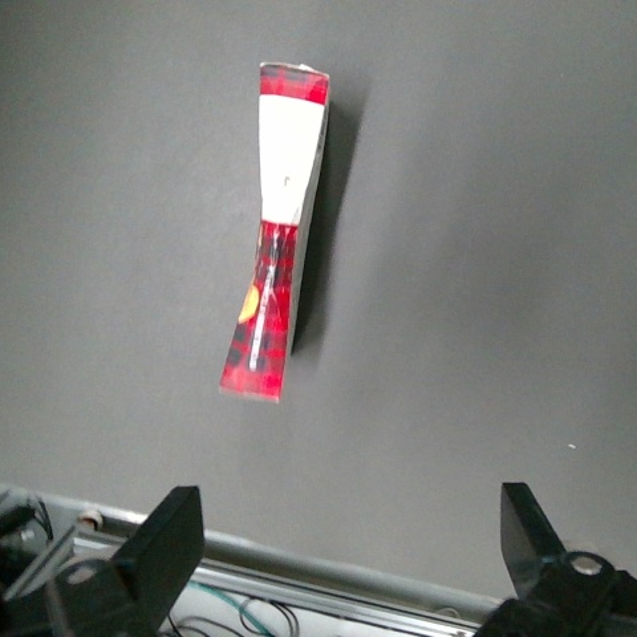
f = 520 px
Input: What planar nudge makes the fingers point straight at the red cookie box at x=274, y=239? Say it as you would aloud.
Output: left six centimetres, up eight centimetres
